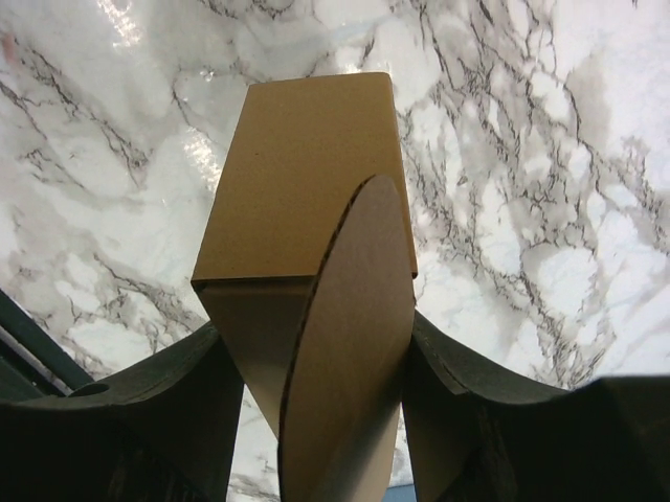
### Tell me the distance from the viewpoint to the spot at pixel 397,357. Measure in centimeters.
The distance between the lens and the spot at pixel 397,357 is 10.3 cm.

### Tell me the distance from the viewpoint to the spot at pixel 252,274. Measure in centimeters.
The distance between the lens and the spot at pixel 252,274 is 8.7 cm.

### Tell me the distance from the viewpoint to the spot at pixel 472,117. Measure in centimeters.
The distance between the lens and the spot at pixel 472,117 is 22.2 cm.

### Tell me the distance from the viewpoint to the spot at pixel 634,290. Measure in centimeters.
The distance between the lens and the spot at pixel 634,290 is 30.5 cm.

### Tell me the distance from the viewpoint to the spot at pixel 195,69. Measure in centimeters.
The distance between the lens and the spot at pixel 195,69 is 19.3 cm.

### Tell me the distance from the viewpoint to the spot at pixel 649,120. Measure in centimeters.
The distance between the lens and the spot at pixel 649,120 is 23.6 cm.

